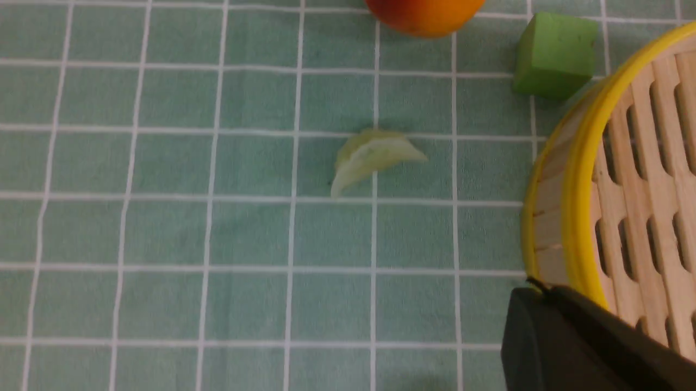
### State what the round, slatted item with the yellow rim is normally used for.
It looks like a steamer basket, which is normally used for steaming food.

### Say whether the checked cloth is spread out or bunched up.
Spread out flat.

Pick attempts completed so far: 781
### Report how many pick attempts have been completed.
781 pick attempts

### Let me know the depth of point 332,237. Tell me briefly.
0.282 m from the camera.

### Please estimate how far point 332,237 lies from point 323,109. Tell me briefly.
That's roughly 0.078 m.

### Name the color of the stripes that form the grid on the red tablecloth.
White, but the cloth is green.

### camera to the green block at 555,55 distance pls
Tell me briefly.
0.273 m, roughly.

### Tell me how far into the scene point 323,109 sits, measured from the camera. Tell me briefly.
Estimated at 0.297 m.

